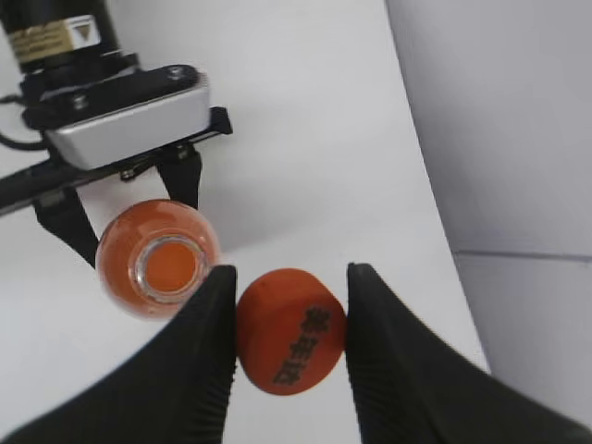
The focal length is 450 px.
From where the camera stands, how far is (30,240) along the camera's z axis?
1.155 feet

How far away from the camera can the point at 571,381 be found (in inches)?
22.22

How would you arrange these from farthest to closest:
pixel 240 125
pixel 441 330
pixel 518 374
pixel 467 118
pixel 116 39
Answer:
1. pixel 518 374
2. pixel 467 118
3. pixel 441 330
4. pixel 240 125
5. pixel 116 39

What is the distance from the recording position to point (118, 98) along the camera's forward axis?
0.186 m

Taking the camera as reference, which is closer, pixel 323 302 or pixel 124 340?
pixel 323 302

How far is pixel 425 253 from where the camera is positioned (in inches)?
19.23

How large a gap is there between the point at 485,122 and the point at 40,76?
0.451 m

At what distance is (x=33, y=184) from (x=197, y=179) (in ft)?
0.292

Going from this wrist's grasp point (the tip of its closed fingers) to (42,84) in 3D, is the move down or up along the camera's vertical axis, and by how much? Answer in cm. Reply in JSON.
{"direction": "up", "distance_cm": 8.5}

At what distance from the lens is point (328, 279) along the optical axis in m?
0.442

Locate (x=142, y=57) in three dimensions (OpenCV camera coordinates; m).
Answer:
(-0.134, -0.127, 0.394)

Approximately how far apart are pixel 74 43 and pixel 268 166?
223 millimetres

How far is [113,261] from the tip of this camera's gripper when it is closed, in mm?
104

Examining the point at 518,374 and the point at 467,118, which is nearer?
the point at 467,118

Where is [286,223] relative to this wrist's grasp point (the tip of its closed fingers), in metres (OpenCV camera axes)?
(-0.010, -0.008, 0.310)

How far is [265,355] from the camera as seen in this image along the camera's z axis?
0.320 feet

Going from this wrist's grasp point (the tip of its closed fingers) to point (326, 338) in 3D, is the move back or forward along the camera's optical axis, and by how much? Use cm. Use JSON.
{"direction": "back", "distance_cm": 2.0}

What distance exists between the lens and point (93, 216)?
1.213ft

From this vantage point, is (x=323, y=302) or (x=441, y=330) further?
(x=441, y=330)

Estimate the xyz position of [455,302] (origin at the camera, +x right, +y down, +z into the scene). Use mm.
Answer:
(171, 106, 497)

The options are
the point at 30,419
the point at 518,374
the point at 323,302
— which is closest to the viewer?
the point at 323,302

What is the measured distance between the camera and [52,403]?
0.349 metres

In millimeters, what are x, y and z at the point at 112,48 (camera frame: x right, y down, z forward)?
(-98, -83, 241)

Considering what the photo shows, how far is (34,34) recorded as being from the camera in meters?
0.222

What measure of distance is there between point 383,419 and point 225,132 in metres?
0.239

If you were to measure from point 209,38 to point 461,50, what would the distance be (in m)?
0.277
